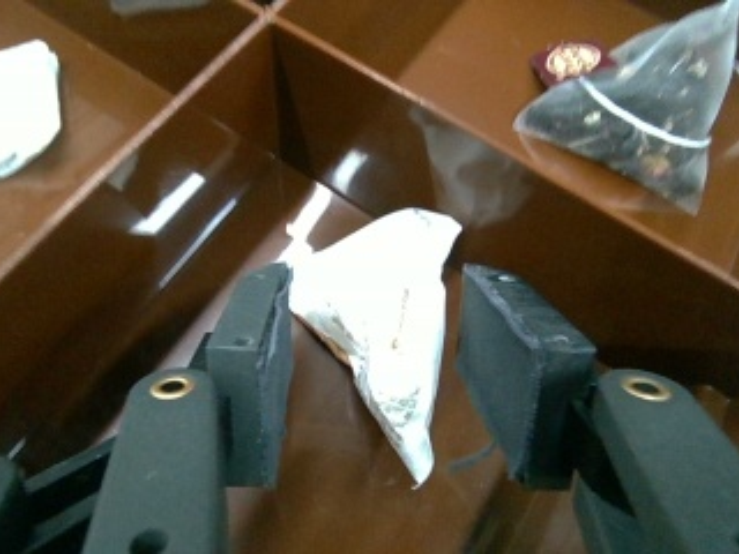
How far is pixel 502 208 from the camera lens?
0.106 m

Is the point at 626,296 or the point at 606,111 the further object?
the point at 606,111

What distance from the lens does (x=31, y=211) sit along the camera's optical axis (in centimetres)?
12.8

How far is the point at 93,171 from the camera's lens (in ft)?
0.440

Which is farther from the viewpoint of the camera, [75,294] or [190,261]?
[190,261]

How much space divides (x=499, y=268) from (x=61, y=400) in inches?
4.09

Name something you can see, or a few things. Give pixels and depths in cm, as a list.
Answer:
- dark pyramid tea bag (638, 118): 13.8 cm
- white tea bag (386, 315): 10.1 cm

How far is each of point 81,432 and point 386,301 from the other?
0.077 metres

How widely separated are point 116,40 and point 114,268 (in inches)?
3.23

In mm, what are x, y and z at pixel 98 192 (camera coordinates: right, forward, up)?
(-46, 82, 14)

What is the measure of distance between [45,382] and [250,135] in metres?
0.071

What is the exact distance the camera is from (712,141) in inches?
6.34

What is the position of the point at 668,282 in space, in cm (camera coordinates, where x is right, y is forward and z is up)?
(5.5, 9.7, -0.1)

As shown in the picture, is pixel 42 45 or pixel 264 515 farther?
pixel 42 45

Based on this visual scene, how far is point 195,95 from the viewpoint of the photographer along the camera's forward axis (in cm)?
9.1

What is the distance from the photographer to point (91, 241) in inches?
3.44

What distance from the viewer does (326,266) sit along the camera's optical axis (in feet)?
0.355

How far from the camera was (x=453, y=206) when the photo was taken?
115 mm
